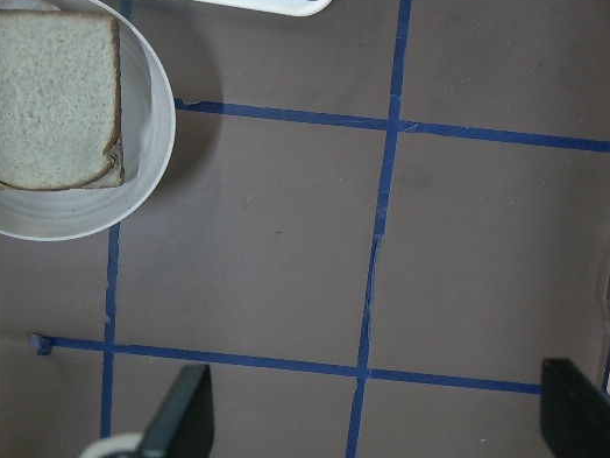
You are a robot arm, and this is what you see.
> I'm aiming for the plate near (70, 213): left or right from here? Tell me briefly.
Left!
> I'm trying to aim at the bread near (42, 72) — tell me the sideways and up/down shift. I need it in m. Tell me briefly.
The offset is 0.245 m left and 0.117 m up.
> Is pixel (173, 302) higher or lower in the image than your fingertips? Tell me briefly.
Pixel (173, 302) is higher in the image.
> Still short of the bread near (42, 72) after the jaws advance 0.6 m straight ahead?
No
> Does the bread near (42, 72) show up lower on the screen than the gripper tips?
No.
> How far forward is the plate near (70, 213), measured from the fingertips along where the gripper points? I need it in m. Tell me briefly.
0.327 m along the approach axis.
